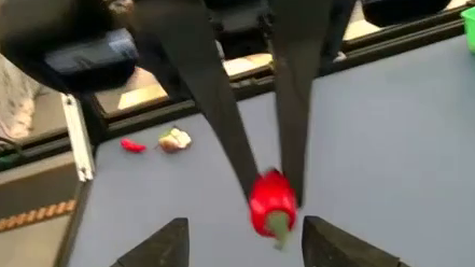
[request] Please give the three-axis offset from the jaws to the red chili at (x=273, y=196). Roughly is fine. Reply in plain English.
[reply] Your fingertips get to the red chili at (x=273, y=196) if you move the hand 9 mm right, 10 mm up and 7 mm forward.
